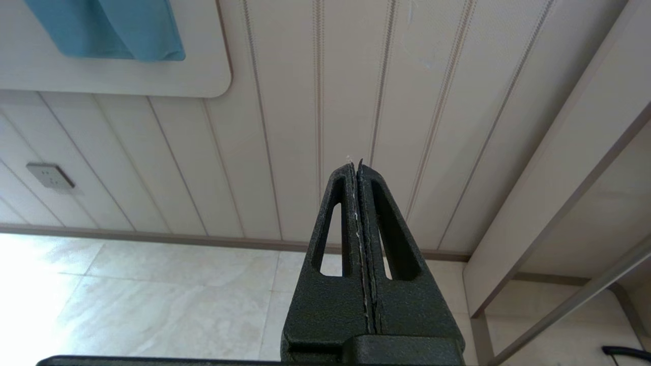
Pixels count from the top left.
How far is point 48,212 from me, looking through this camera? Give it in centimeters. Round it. 107 cm.
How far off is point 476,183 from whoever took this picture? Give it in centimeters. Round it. 85 cm.
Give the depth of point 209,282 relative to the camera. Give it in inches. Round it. 40 in.
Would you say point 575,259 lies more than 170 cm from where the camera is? No.
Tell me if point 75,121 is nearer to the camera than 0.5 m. No.
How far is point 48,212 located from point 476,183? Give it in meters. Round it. 1.32 m.
